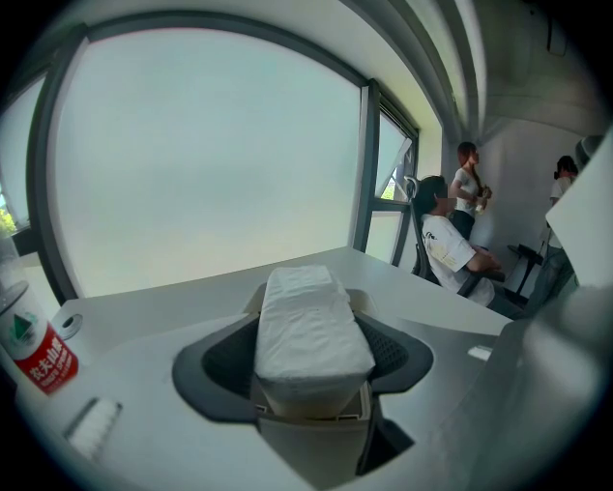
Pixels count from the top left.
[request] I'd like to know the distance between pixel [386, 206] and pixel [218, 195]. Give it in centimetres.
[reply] 122
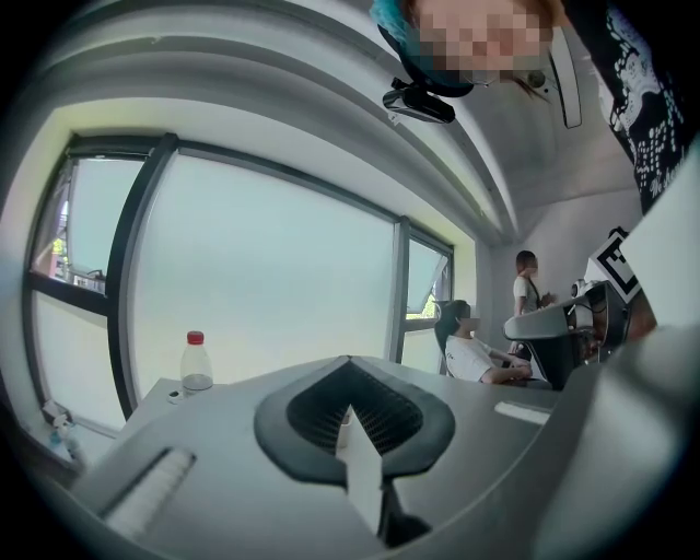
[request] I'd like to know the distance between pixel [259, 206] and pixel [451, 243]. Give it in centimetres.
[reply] 194
